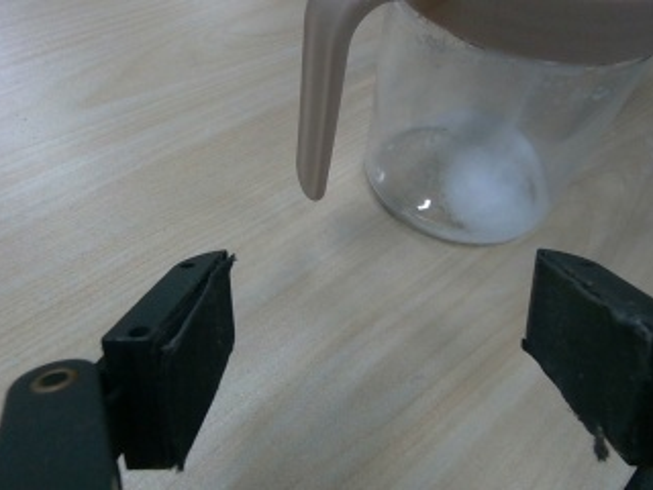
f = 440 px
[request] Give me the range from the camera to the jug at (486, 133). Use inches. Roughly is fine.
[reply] The camera is 5in from the jug at (486, 133).
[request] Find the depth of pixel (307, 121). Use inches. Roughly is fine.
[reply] Around 5in.
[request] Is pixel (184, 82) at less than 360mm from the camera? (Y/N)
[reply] Y
